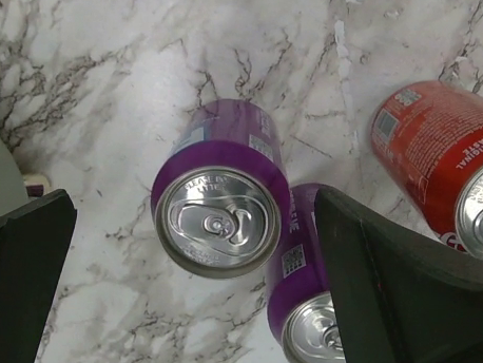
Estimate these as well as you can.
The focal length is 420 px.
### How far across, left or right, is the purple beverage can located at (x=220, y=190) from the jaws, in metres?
right 0.010

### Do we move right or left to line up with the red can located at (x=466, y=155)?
right

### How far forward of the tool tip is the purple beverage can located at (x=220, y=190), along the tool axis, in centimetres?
1.4

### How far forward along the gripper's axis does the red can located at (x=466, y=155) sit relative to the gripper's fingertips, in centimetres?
2.0

